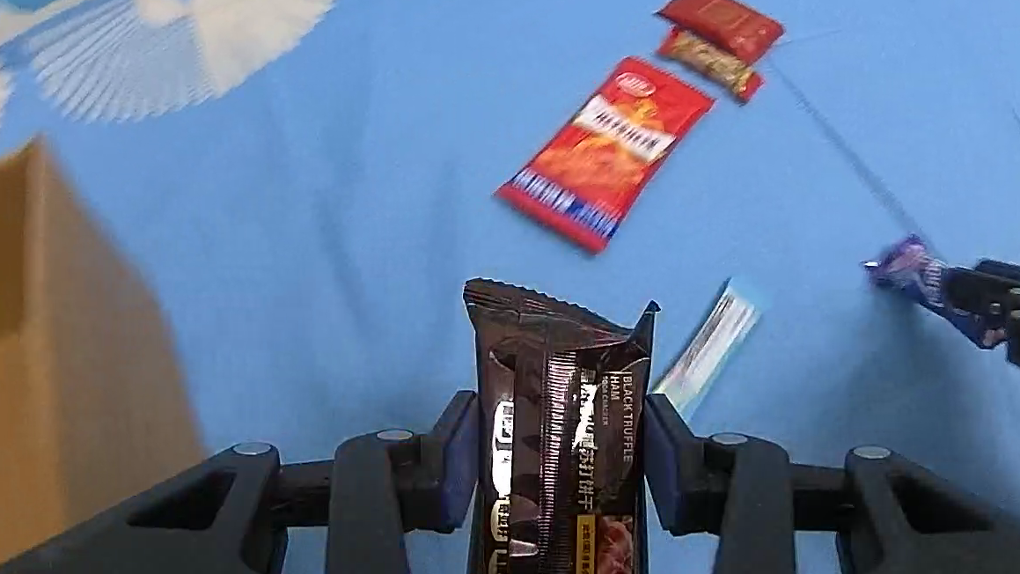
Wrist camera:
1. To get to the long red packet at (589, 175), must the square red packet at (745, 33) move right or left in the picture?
left
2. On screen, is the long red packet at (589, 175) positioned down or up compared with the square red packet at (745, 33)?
down
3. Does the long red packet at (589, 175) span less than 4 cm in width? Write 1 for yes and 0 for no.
0
